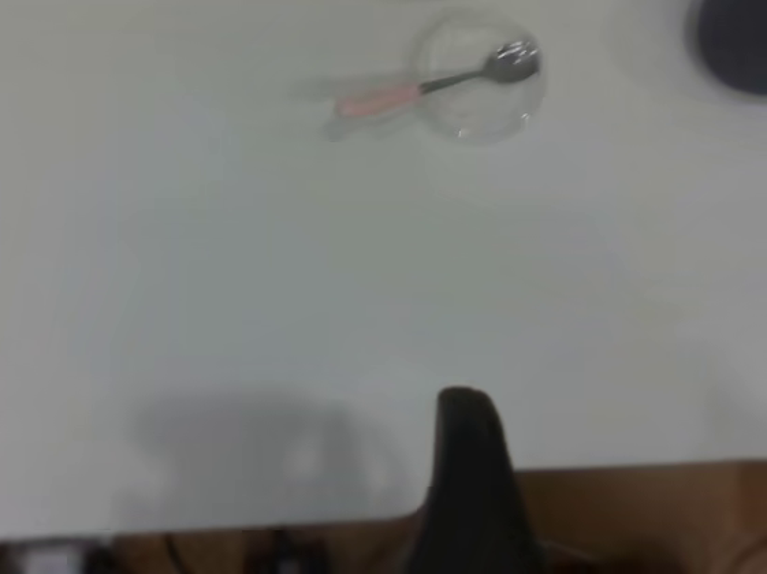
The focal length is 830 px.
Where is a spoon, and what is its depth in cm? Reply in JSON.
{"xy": [513, 62], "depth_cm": 55.0}
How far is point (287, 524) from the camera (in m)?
0.504
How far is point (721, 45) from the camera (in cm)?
53.1
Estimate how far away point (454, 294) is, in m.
0.528
